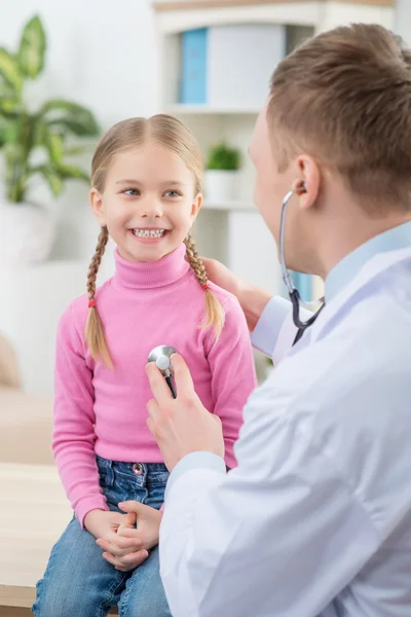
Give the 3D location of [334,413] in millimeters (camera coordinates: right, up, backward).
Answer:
(124, -101, -919)

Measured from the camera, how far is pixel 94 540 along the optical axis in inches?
55.7

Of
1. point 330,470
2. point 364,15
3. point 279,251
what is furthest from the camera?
point 364,15

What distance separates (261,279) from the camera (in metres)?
3.88

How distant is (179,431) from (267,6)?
8.99ft

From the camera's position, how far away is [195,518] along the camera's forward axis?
1.01m

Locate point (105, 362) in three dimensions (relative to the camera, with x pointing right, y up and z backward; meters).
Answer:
(-0.15, -0.08, -1.45)

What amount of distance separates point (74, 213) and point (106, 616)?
3401 millimetres

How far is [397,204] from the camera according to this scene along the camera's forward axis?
101 centimetres

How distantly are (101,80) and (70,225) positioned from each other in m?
0.71

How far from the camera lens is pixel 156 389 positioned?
1.26m

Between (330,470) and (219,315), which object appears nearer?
(330,470)

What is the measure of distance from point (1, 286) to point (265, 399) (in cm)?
361

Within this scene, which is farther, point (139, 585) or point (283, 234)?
point (139, 585)

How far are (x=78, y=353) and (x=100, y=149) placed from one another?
0.32m

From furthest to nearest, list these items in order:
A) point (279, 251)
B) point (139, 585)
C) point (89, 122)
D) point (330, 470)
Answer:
point (89, 122) > point (139, 585) > point (279, 251) > point (330, 470)

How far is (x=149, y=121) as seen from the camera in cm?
147

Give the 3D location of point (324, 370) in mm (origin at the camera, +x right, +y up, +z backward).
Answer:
(116, -61, -931)

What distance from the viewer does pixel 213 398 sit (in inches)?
57.1

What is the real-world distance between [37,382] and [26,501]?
2950 millimetres

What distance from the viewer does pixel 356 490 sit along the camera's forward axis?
0.93 m

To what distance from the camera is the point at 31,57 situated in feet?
14.1

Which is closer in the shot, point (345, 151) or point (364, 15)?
point (345, 151)
